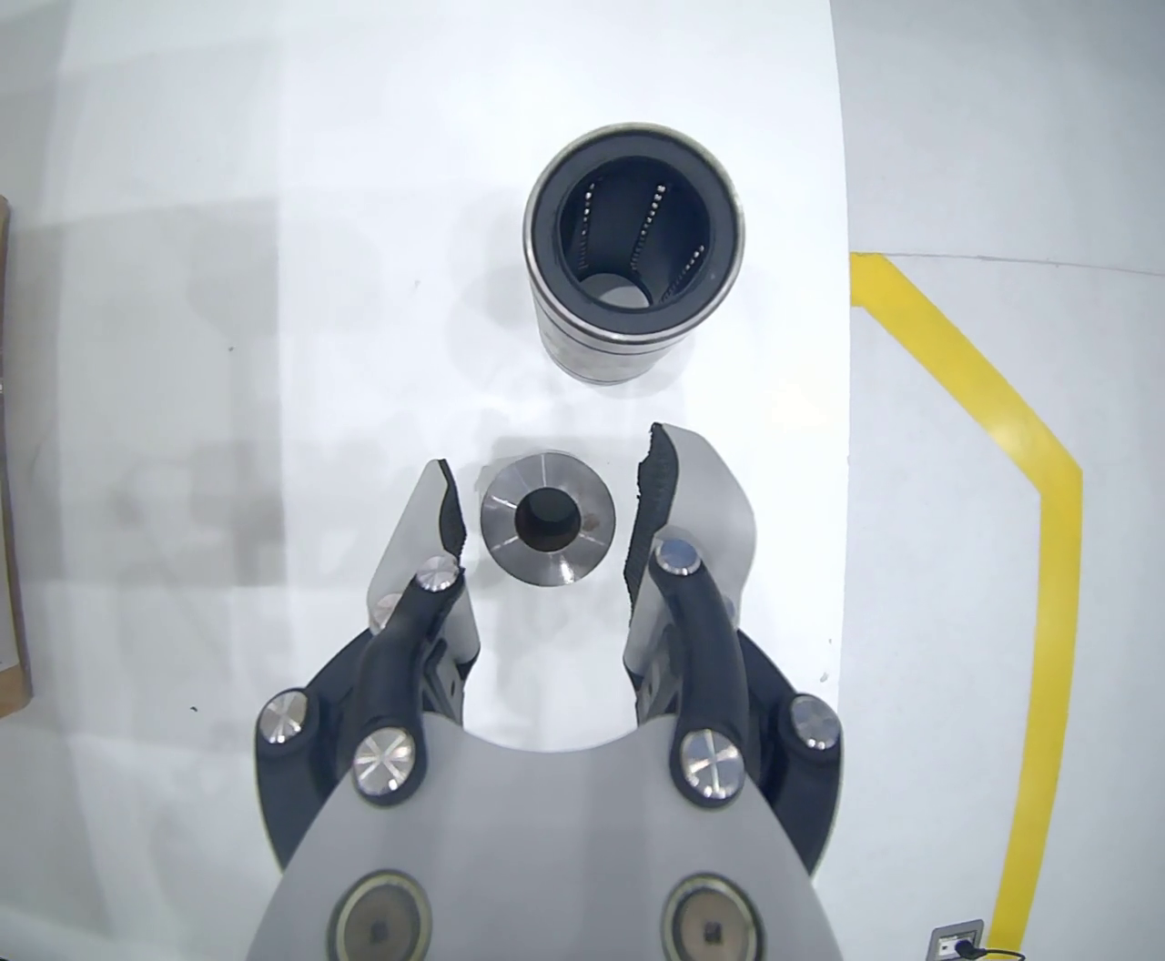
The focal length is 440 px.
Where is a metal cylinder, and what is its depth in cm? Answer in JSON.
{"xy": [633, 228], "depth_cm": 12.9}
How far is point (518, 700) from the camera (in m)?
0.176
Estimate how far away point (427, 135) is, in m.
0.165
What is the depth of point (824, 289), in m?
0.163
